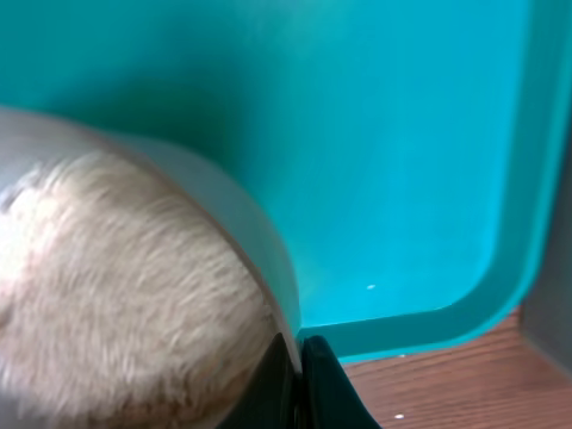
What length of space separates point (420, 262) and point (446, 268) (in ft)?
0.050

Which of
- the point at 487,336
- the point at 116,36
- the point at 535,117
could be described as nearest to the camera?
the point at 116,36

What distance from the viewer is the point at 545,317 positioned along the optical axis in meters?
0.198

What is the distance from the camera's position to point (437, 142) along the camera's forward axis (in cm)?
17.0

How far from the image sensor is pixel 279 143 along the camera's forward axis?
0.164 meters

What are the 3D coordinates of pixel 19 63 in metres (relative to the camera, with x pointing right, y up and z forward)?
(-0.098, 0.055, 0.145)

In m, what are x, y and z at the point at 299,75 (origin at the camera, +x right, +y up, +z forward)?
(0.006, 0.056, 0.155)

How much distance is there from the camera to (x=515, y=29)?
0.156m

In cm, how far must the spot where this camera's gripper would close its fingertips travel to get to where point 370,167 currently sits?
10.0

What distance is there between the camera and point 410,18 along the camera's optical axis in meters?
0.152

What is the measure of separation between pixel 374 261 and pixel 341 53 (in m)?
0.096

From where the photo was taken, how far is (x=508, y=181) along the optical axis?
0.588 ft

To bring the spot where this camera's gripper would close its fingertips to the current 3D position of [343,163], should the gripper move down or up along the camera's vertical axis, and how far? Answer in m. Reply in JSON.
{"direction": "up", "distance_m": 0.056}

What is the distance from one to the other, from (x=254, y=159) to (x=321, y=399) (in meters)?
0.118

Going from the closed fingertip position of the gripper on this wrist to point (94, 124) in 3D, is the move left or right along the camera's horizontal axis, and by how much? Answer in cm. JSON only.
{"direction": "left", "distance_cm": 7.8}

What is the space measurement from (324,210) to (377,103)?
52 mm

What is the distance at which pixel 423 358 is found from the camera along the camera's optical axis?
0.214 m

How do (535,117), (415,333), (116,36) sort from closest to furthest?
(116,36)
(535,117)
(415,333)

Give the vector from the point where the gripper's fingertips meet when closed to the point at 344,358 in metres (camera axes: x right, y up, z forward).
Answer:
(0.026, -0.037, 0.094)

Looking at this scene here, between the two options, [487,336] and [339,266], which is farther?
[487,336]

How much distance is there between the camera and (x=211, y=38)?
0.148 metres

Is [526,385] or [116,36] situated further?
[526,385]

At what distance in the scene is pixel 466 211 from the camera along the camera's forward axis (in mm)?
183

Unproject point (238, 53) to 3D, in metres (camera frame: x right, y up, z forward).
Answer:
(-0.018, 0.062, 0.150)

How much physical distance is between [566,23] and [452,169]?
7.2 cm

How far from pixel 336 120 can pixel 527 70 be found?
0.085 meters

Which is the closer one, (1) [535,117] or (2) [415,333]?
(1) [535,117]
